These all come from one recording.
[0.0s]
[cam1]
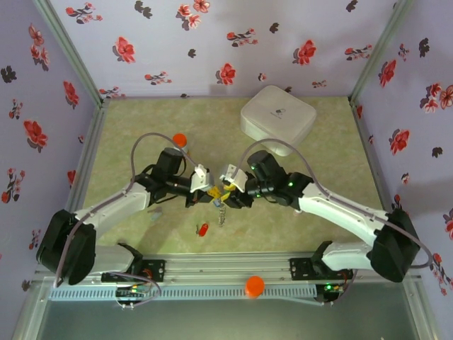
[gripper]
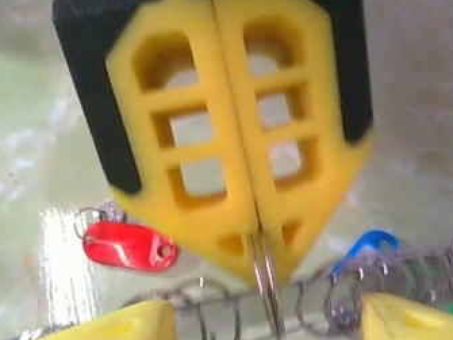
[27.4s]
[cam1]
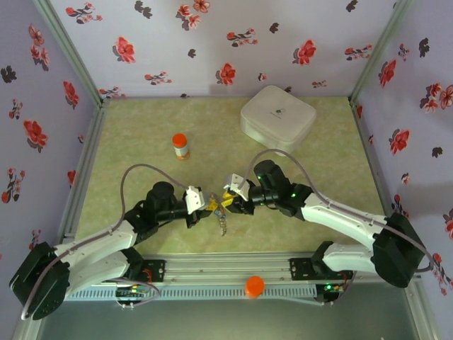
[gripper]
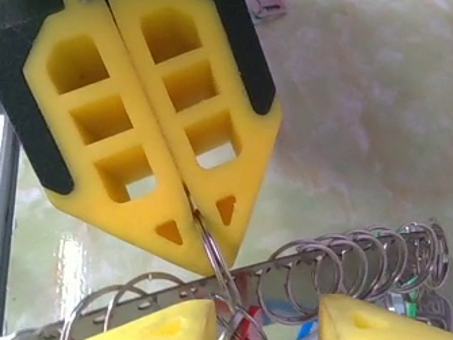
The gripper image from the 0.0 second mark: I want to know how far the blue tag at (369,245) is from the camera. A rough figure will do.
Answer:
254 mm.
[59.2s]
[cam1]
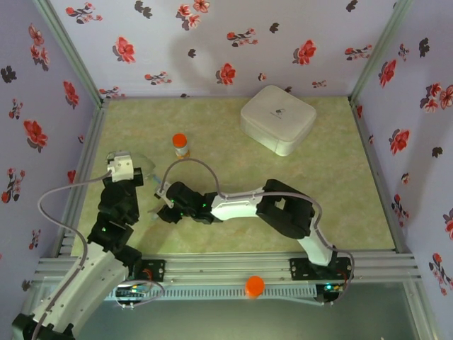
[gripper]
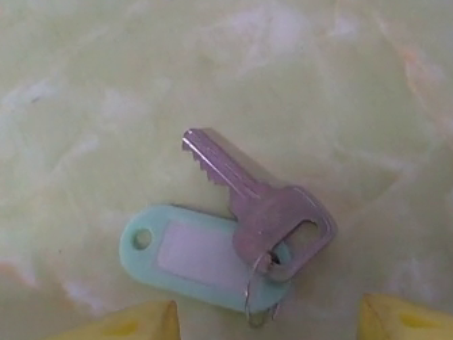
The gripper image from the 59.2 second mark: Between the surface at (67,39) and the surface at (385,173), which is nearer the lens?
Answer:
The surface at (385,173).
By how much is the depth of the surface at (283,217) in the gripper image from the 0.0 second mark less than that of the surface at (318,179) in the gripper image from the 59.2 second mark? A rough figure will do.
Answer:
40 mm.
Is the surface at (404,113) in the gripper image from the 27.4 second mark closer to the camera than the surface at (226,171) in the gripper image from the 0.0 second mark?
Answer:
No.
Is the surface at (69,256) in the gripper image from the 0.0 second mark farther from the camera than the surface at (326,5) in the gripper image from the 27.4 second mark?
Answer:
No.
